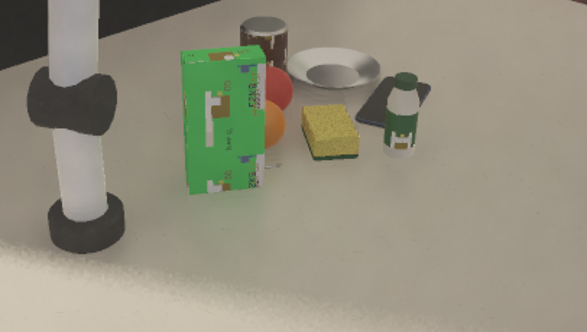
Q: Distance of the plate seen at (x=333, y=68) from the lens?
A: about 133.2 cm
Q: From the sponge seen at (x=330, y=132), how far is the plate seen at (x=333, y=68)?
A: about 27.1 cm
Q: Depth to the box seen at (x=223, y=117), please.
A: about 96.2 cm
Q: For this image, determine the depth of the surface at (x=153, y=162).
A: about 107.3 cm
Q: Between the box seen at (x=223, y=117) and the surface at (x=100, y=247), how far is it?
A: about 21.1 cm
